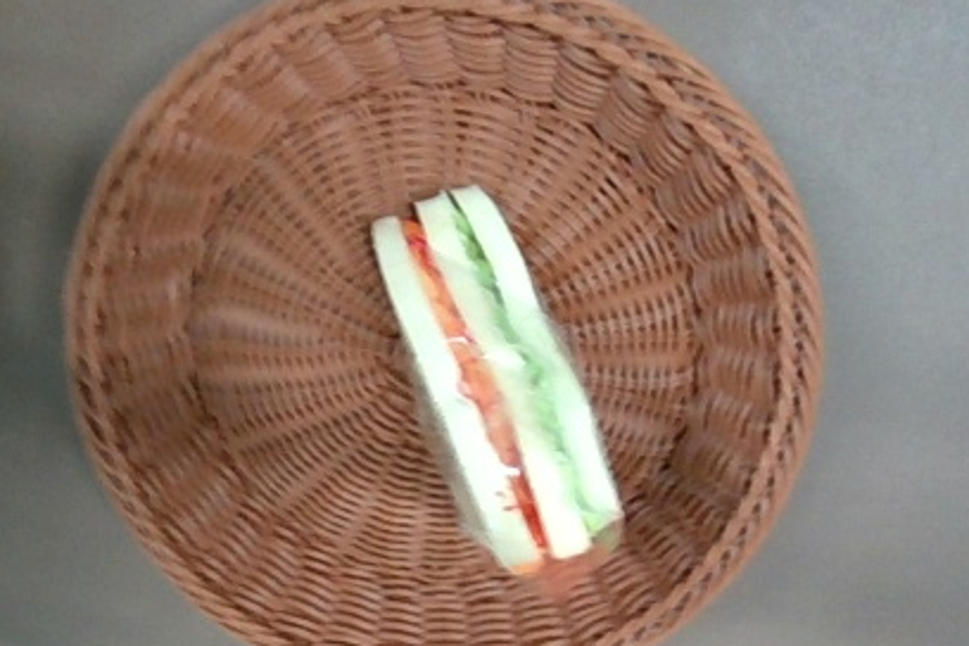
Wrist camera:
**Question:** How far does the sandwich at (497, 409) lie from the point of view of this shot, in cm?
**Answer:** Approximately 31.0 cm.

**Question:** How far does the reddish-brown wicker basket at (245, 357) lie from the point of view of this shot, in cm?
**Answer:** Approximately 40.5 cm.

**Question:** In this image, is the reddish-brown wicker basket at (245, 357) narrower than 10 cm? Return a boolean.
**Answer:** False

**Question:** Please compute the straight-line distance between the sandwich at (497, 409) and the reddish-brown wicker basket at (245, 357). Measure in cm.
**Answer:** Approximately 14.2 cm.

